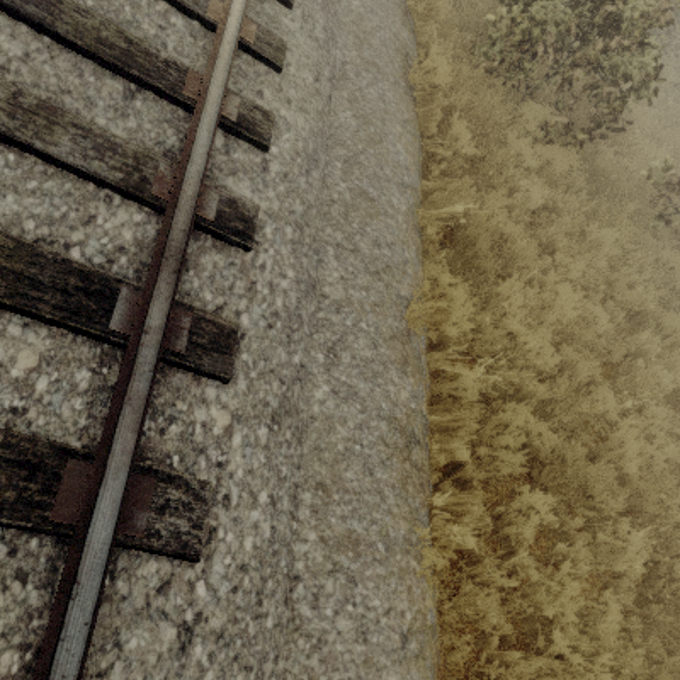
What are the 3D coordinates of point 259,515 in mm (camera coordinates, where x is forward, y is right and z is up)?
(2762, -428, -938)

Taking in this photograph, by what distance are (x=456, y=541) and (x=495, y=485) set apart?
106 cm

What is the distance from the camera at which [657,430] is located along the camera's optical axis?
20.3 ft

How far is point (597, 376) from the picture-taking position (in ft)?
20.2

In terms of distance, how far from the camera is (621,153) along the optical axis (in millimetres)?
10430

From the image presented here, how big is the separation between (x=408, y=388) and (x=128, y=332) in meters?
2.10

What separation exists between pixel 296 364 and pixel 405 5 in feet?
19.6

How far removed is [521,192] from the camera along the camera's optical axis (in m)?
7.14

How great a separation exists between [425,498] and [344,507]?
0.83m

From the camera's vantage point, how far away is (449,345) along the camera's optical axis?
5257 millimetres

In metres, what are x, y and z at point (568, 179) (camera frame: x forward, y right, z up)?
(8.37, 3.31, 2.26)

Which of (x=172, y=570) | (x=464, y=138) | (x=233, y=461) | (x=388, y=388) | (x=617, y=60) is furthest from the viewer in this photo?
(x=617, y=60)

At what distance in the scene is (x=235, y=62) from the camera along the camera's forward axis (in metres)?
4.54

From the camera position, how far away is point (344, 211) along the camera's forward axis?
4.62 metres

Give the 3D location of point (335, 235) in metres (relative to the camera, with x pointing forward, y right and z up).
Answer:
(4.42, -0.04, 0.79)

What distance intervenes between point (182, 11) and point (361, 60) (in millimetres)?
2106

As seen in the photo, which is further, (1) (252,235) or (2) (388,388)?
(2) (388,388)

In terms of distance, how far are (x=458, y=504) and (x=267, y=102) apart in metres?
3.40

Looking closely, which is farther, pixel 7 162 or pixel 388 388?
pixel 388 388

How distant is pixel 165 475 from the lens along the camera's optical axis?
2525 millimetres

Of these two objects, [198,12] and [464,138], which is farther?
[464,138]

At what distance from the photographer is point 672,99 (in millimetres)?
14112

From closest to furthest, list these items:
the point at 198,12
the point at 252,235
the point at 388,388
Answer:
the point at 252,235 < the point at 388,388 < the point at 198,12
